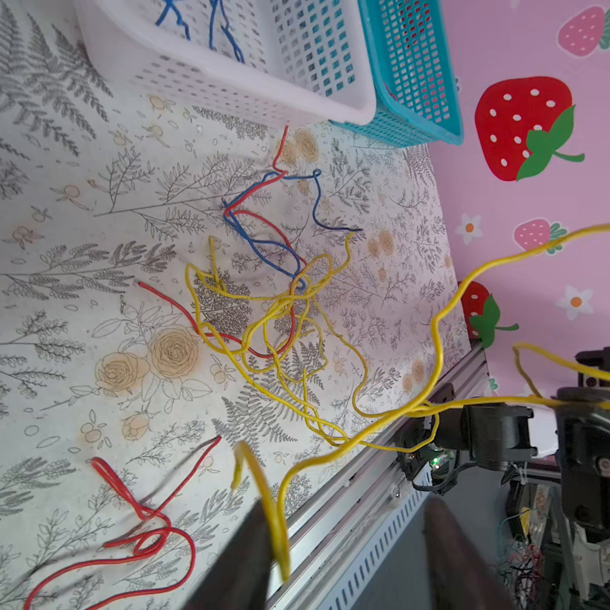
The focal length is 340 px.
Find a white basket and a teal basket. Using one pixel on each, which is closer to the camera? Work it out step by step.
White basket: at (279, 98), depth ≈ 26.1 cm
Teal basket: at (407, 90), depth ≈ 60.0 cm
Depths: 26.1 < 60.0
Closer to the camera: white basket
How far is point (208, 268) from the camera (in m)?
0.310
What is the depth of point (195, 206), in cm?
30.8
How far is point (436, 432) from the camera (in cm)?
52.4
